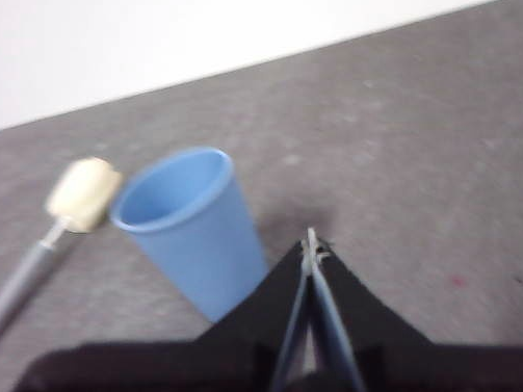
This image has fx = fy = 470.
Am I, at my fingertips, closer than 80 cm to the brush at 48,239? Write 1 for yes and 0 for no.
1
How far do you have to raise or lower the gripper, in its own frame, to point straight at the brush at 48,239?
You'd move 17.4 cm down.
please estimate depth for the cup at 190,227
It's about 28.1 cm away.
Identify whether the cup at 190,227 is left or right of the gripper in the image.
Going by the photo, left.
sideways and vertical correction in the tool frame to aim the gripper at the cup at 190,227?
Move the gripper 7.2 cm left and 6.6 cm down.
